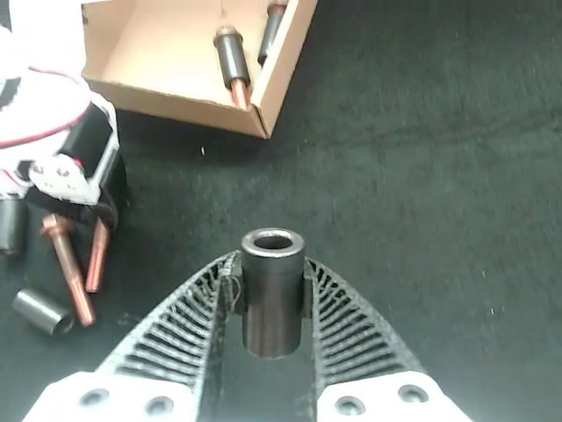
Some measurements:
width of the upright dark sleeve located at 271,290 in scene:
1.9 centimeters
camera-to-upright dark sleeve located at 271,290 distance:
12.1 centimeters
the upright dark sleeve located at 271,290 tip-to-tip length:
4.2 centimeters
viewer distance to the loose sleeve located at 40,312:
24.3 centimeters
